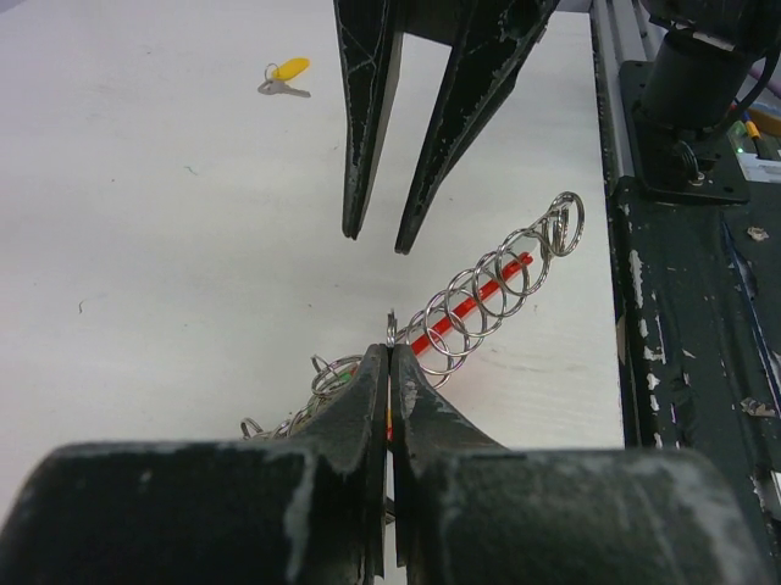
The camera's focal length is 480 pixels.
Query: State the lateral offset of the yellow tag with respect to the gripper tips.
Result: 9 centimeters left
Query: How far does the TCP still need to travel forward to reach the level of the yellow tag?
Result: 39 centimeters
